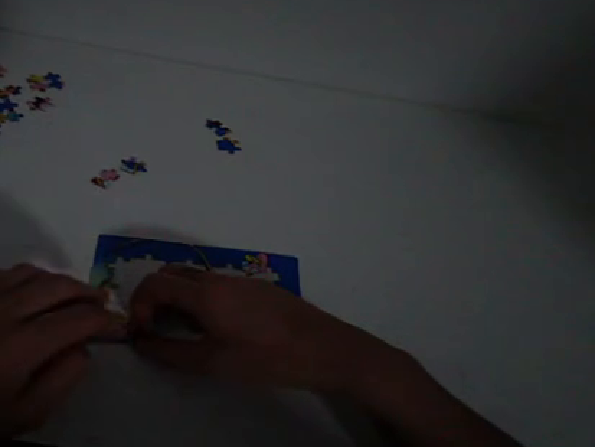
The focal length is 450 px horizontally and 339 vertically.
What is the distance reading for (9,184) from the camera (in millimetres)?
295

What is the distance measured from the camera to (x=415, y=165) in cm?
46.1

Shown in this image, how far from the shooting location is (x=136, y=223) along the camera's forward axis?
32.3cm

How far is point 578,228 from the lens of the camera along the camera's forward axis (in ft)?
1.662

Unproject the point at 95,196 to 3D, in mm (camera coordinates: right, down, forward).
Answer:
(-148, -28, 320)

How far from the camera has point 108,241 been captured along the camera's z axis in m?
0.305

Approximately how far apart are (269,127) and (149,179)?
0.135 m

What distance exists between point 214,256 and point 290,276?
0.194ft

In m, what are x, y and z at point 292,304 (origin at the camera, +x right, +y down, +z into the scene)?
(-0.003, 0.062, 0.271)

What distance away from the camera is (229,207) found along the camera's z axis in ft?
1.212

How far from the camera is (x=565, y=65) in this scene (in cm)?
50.5

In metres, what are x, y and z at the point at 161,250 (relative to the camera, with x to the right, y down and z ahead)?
(-0.095, 0.026, 0.318)

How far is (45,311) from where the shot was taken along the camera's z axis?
0.567 feet

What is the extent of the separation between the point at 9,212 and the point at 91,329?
0.542 feet

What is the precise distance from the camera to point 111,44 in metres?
0.392
